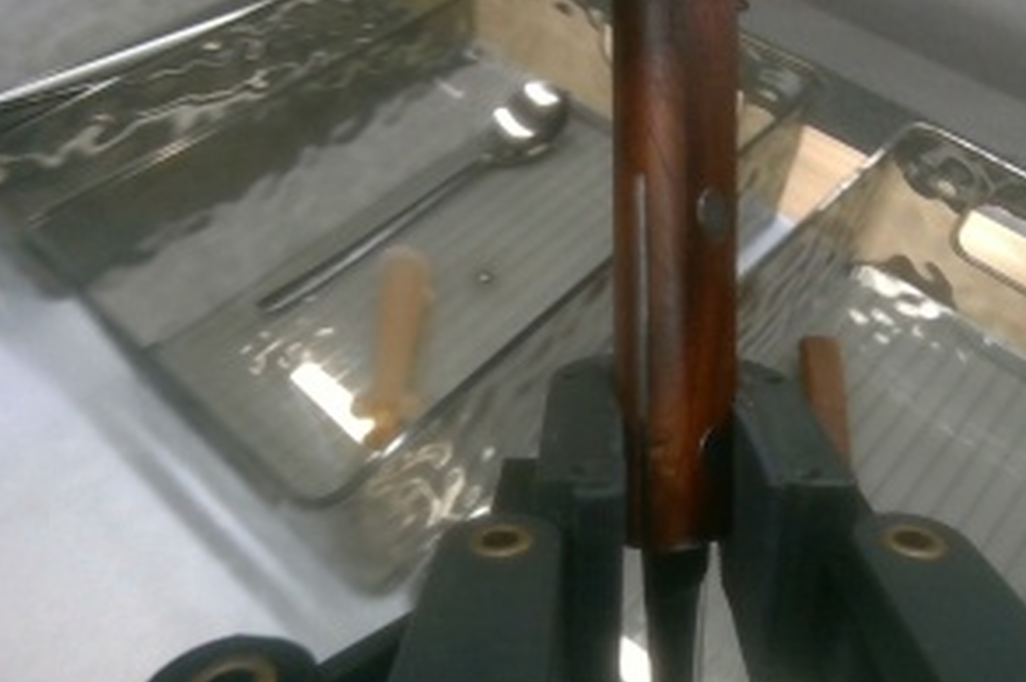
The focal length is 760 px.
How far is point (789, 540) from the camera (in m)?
0.075
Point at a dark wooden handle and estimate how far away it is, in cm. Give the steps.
Location: (674, 211)
Edges: (614, 250), (737, 250)
Size in pixels = 737 - 614 = 123 px
Real size ≈ 1.4 cm
Distance from the camera = focal length · real size / size in pixels = 760 · 1.4 / 123 = 8.7 cm
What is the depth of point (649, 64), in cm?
8.3
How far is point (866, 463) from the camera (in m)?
0.293
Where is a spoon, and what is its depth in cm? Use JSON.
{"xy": [527, 120], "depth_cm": 36.9}
